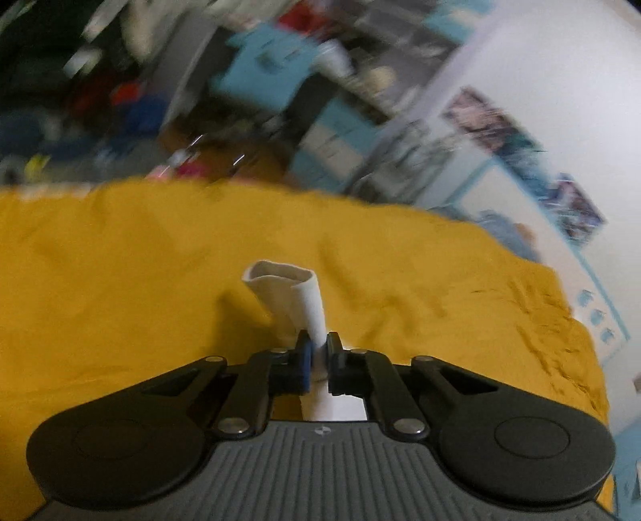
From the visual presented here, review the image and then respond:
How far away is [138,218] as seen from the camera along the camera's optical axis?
19.9 centimetres

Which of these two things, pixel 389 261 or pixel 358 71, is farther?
pixel 358 71

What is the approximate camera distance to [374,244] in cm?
47.4

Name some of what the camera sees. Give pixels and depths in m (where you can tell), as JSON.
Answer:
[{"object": "white shirt", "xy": [299, 293]}, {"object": "bedspread", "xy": [120, 281], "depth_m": 0.165}]

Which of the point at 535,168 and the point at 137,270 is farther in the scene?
the point at 535,168

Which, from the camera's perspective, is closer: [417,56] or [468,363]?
[468,363]

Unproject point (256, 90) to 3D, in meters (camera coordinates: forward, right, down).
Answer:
(1.218, -0.314, -0.842)

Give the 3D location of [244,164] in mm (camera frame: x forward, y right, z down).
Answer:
(1542, -430, -566)

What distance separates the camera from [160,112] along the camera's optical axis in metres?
1.329

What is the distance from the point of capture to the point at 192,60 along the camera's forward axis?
1.191m

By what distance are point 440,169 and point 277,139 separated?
44.52 inches

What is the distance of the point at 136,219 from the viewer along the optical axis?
198mm

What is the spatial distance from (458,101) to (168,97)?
1.766m

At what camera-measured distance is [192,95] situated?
1.360m

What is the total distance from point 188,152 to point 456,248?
4.238ft

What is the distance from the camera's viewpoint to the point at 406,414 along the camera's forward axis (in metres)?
0.063

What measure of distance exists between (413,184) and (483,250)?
81.3 cm

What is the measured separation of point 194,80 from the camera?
128.6 centimetres
